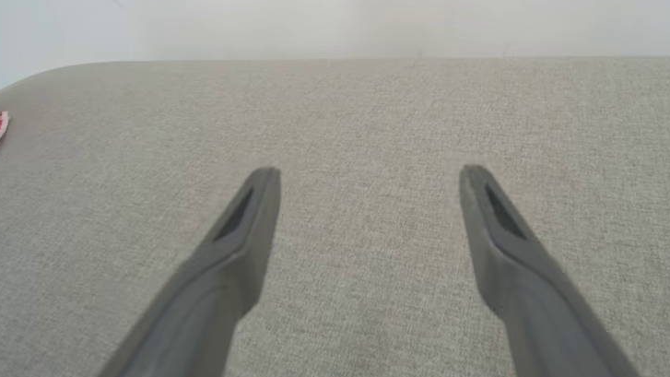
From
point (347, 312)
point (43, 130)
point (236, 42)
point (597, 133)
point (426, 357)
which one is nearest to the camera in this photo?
point (426, 357)

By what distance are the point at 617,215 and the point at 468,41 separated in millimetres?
345

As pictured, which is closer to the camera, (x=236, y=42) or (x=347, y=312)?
(x=347, y=312)

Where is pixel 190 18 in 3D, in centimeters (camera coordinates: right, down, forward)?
(-19.9, -23.3, 62.1)

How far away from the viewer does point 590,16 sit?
0.413 metres

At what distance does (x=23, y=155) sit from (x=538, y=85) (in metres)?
0.382

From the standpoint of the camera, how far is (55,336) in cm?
21.9

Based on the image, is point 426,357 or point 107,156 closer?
point 426,357

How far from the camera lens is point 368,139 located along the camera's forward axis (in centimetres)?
27.3

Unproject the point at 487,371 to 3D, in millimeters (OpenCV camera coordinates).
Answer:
(52, 62, 158)

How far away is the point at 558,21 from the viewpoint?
0.429 m

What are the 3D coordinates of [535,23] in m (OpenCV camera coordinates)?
(0.210, -0.172, 0.440)

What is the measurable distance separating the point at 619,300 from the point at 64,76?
0.571 m

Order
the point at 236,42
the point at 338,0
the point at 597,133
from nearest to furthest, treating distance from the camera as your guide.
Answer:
1. the point at 597,133
2. the point at 338,0
3. the point at 236,42

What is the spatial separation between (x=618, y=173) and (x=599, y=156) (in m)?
0.015

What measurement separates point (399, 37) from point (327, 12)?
0.093m

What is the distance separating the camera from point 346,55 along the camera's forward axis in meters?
0.560

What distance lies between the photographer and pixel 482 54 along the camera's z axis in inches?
19.17

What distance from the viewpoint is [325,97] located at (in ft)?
1.082

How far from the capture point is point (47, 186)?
0.314m

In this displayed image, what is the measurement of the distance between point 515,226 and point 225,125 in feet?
0.871

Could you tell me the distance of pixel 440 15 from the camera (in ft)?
1.564

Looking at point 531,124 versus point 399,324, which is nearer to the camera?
point 399,324
